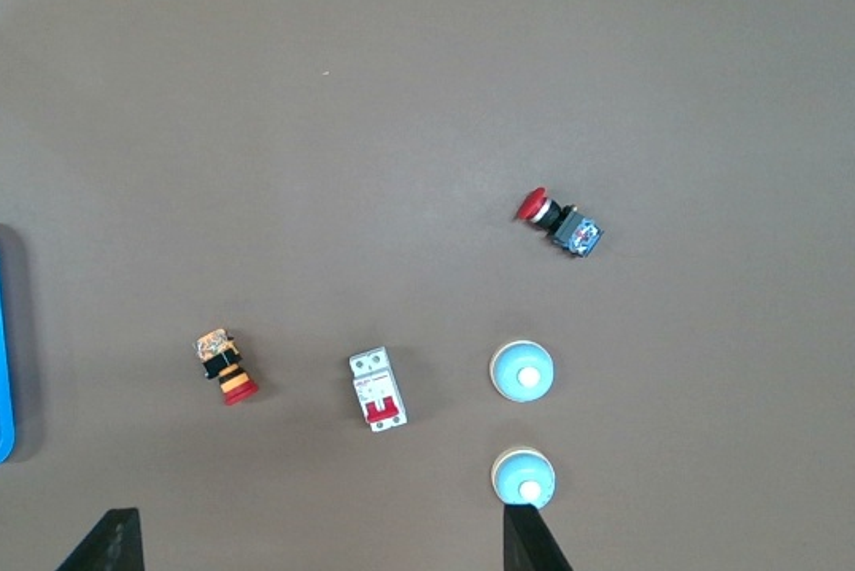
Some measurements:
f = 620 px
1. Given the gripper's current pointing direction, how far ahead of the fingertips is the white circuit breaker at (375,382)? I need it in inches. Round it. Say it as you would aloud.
Sixteen inches.
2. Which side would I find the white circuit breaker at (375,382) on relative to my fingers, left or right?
Right.
